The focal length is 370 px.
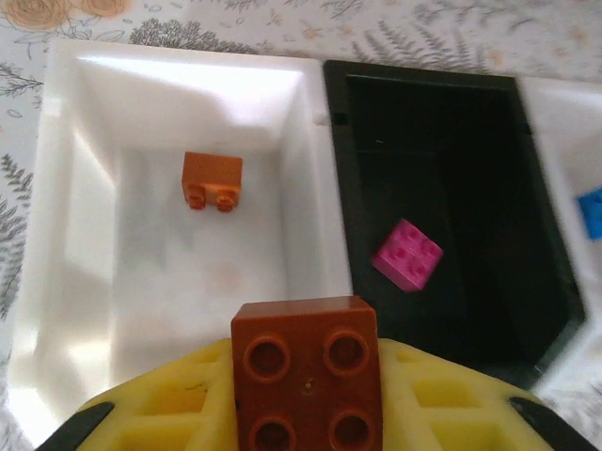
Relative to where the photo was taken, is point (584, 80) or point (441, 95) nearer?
point (441, 95)

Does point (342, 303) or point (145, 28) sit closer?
point (342, 303)

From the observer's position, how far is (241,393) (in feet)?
0.236

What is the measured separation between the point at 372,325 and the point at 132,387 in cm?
4.8

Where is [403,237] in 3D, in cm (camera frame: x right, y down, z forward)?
(6.2, 0.7, 22.8)

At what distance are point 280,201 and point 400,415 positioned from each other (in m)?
0.186

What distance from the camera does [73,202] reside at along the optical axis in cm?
15.3

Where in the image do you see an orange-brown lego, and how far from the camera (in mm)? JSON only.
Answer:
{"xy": [308, 371], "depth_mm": 73}

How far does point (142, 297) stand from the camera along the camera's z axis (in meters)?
0.203

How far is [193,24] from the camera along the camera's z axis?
26.4 cm

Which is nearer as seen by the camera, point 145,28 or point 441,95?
point 441,95

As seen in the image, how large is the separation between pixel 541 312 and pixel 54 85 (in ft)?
0.849

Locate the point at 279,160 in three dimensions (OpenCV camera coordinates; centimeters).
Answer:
(-1.6, -4.3, 24.0)

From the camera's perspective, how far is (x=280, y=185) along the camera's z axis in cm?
23.8

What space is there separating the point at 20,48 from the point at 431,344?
0.322 metres

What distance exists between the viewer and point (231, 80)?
0.183 meters

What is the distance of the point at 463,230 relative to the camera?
0.838ft

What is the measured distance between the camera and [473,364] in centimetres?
19.6
